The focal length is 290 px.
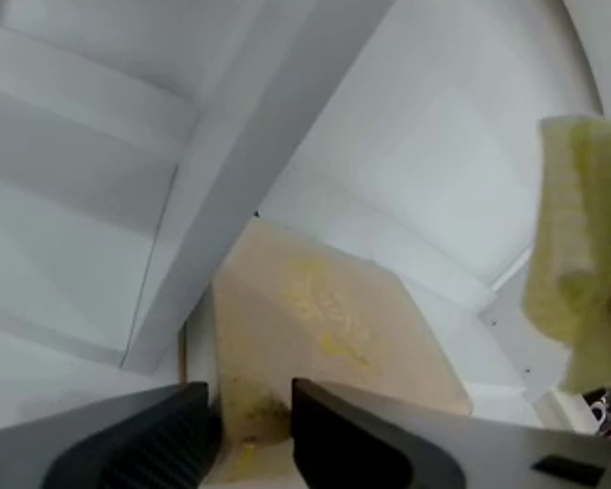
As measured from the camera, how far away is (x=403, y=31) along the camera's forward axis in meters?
0.287

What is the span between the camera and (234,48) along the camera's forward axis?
0.251 m

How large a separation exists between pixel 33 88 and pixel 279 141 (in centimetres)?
30.4

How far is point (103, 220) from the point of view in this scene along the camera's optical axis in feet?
0.502

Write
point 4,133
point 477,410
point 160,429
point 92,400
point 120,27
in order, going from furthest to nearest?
1. point 477,410
2. point 120,27
3. point 4,133
4. point 92,400
5. point 160,429

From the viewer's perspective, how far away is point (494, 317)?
0.614 metres

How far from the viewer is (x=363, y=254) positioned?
43.0cm

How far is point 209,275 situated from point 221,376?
0.136 ft

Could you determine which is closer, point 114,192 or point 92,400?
point 92,400

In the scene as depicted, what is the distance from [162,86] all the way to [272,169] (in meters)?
0.266

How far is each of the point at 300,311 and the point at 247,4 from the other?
29.2 centimetres

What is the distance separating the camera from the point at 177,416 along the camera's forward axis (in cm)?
6.9

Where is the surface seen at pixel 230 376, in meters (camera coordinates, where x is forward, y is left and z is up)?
(0.101, 0.027, -0.051)

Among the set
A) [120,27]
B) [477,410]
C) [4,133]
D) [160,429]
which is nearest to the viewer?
[160,429]

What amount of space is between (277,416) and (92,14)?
362 mm

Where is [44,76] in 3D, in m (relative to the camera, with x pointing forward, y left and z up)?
(0.179, 0.240, 0.167)

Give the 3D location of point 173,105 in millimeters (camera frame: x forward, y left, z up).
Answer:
(245, 124, 140)

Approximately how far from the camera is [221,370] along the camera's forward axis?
0.329 feet

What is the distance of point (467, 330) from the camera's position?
0.490 metres

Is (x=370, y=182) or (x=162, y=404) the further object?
(x=370, y=182)

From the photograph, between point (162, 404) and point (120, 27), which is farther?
point (120, 27)

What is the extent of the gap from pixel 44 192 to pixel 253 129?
0.553 feet

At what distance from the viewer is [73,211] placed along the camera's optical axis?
0.142 metres
